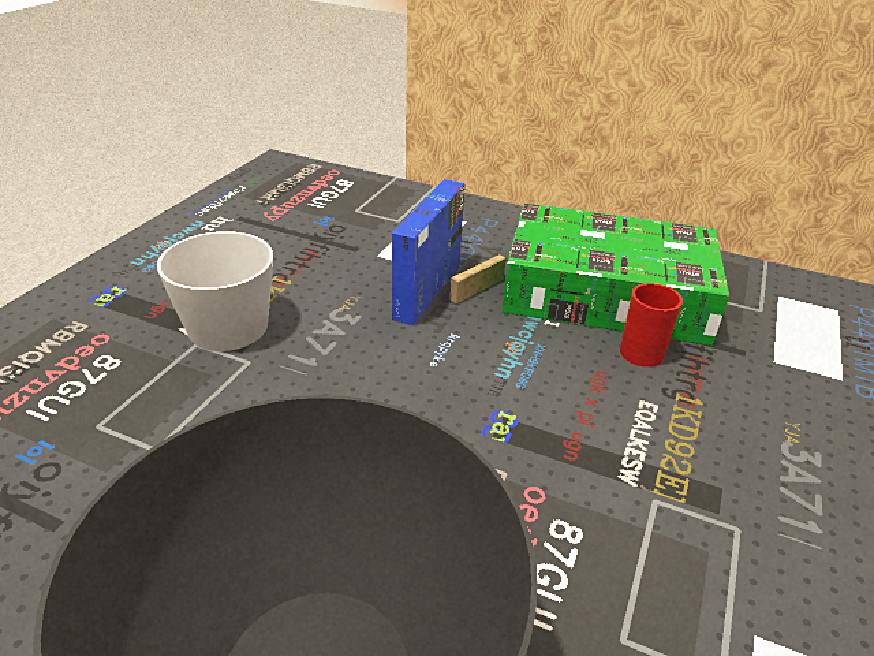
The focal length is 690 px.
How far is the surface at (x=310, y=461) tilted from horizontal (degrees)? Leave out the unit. 74
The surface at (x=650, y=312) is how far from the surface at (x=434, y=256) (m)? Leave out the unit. 0.149
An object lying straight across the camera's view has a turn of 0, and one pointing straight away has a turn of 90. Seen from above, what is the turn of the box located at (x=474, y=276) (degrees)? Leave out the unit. 43
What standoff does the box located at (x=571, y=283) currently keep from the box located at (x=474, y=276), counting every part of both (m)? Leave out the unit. 0.005
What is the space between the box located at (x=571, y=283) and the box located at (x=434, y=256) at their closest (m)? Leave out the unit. 0.041
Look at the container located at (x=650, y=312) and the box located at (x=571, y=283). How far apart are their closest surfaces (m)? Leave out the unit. 0.005
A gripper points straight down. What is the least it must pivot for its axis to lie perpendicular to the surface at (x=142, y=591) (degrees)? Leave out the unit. 65
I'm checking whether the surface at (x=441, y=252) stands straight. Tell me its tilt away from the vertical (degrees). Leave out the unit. 0
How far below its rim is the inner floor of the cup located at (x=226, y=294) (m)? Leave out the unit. 0.050
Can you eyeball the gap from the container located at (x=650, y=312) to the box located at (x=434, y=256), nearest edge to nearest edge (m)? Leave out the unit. 0.134
